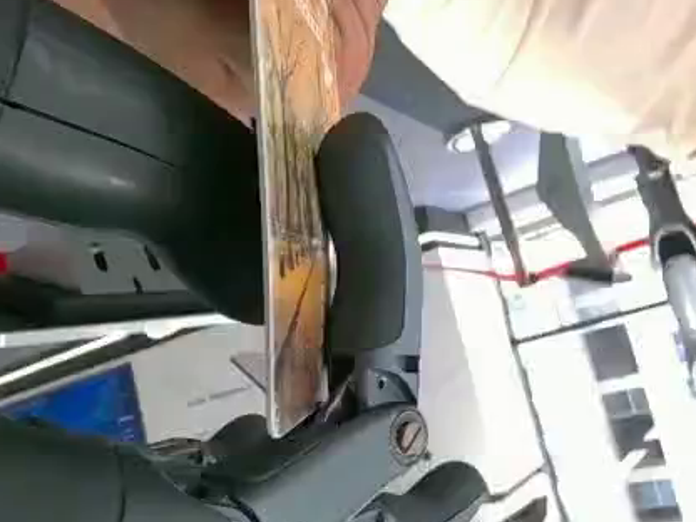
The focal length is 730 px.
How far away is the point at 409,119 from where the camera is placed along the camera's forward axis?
12.233 ft

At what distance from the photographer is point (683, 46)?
53.5 cm

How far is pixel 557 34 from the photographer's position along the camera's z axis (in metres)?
0.535

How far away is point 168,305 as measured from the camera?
3.403 feet

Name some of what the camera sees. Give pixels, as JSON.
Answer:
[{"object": "card", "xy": [293, 144]}]

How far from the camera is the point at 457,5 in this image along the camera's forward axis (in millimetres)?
533

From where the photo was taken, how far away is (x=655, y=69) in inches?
21.54
